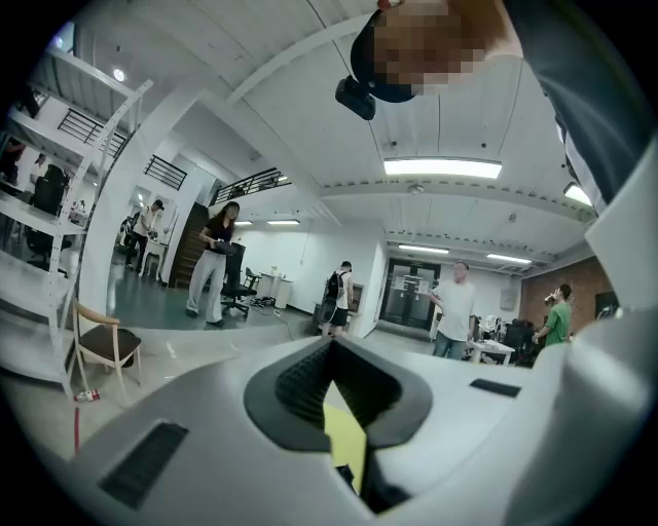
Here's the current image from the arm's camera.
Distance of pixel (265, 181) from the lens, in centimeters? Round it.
Its depth is about 378 centimeters.
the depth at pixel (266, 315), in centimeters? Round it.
262 centimeters, roughly.
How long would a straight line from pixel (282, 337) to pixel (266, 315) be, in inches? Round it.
My estimate is 19 inches.
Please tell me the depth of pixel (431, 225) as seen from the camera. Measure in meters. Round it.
Roughly 2.79 meters from the viewpoint.
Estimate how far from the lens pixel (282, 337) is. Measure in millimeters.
Close to 2424 millimeters.
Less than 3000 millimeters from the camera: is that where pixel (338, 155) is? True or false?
true
